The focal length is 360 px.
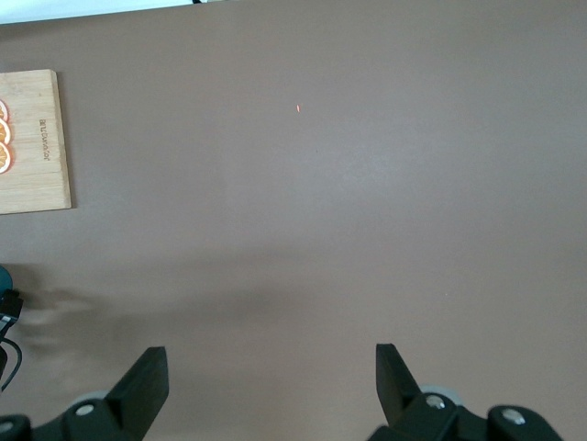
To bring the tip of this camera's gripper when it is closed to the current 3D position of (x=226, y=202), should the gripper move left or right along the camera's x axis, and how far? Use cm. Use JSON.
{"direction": "left", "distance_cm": 11.3}

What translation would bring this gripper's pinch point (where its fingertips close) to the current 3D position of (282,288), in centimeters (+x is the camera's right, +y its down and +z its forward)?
(-1.4, 6.0, 47.3)

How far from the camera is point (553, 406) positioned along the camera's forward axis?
2.087ft

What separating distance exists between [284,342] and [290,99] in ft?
1.415

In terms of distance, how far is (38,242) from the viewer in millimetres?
643

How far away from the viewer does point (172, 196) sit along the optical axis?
633 mm

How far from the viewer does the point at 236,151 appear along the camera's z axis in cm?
62.5

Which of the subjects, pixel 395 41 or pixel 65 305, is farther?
pixel 65 305

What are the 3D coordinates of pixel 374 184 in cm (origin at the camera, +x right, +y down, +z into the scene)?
(13.8, -6.6, 62.2)

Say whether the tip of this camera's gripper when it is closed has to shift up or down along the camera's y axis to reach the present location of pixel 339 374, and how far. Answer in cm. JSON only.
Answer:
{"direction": "down", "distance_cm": 21.7}

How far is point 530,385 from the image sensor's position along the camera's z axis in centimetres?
63.5

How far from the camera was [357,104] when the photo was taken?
24.21 inches

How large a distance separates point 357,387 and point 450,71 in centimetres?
58.3

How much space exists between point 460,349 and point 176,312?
519 millimetres

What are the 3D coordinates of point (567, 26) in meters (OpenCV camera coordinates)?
(0.460, -0.332, 0.598)

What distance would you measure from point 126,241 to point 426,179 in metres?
0.548

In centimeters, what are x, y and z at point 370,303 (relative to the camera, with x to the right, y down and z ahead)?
(13.3, 14.6, 63.5)

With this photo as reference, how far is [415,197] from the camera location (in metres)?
0.622

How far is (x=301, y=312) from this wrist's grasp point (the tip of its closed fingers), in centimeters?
48.7

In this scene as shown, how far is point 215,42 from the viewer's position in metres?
0.615

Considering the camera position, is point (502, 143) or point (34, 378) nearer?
point (502, 143)

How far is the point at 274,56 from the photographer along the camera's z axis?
61.4 centimetres

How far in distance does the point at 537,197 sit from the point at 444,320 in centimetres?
27.0

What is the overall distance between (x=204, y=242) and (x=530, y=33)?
2.197ft
